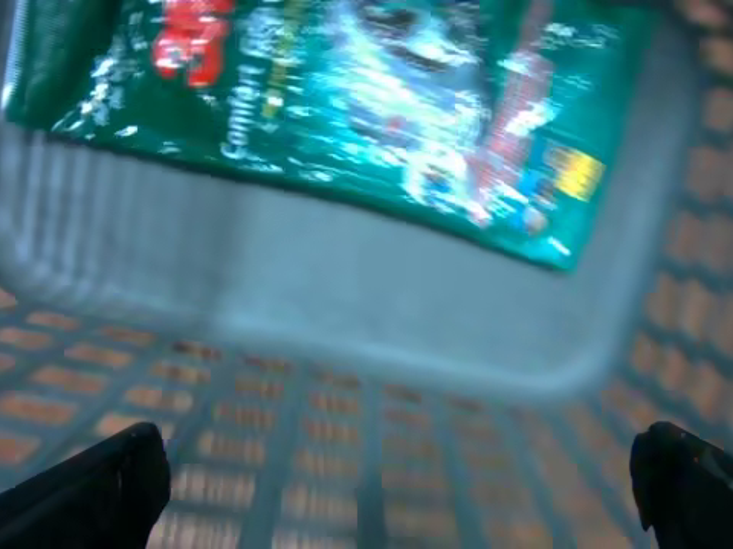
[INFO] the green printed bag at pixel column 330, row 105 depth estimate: 264 millimetres
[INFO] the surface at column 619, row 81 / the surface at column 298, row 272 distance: 207 millimetres
